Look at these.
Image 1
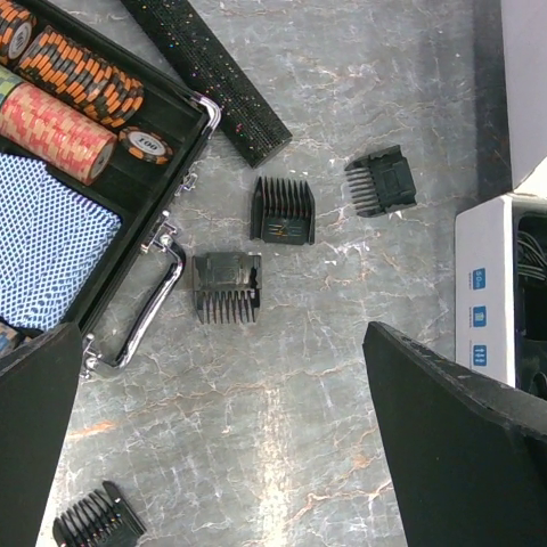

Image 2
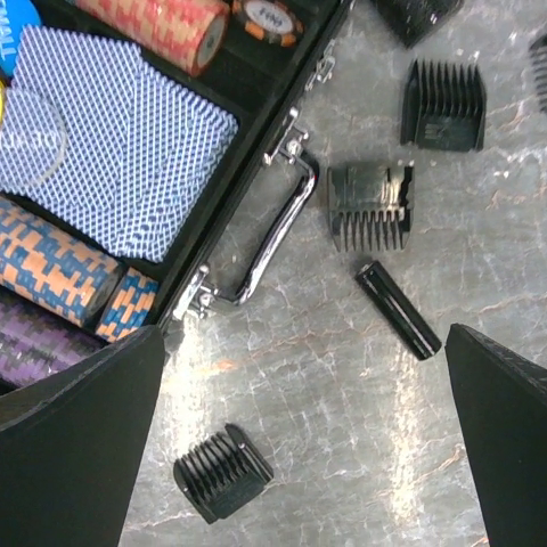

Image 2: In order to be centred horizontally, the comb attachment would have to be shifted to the left.
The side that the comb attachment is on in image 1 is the right.
